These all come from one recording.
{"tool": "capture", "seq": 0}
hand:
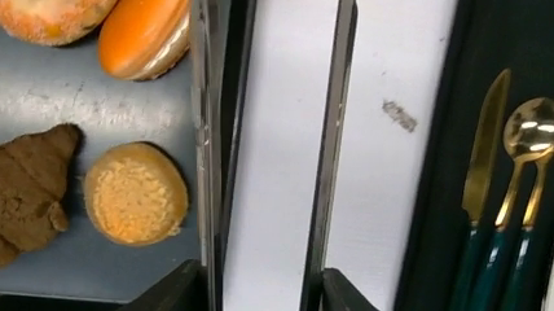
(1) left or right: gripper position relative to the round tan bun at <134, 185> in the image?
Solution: right
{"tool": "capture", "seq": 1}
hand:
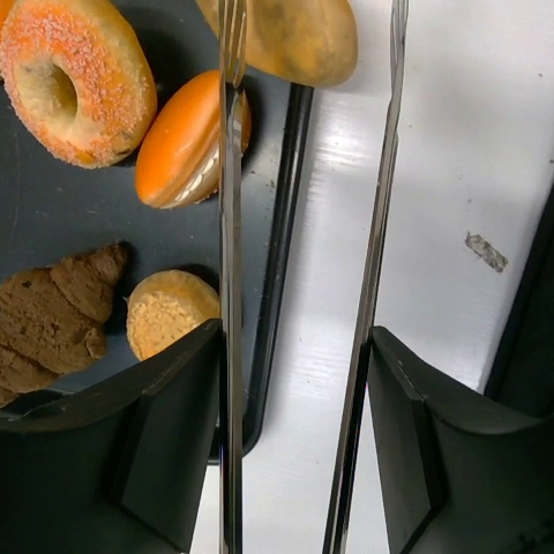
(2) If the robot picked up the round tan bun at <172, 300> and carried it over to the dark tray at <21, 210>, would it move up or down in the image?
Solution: up
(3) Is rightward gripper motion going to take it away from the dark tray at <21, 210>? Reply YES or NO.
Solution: YES
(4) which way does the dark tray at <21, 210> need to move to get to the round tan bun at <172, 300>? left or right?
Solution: right
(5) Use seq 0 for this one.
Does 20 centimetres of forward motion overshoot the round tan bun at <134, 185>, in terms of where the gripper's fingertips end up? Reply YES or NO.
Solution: YES
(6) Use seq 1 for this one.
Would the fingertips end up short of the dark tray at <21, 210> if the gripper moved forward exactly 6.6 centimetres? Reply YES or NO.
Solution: YES
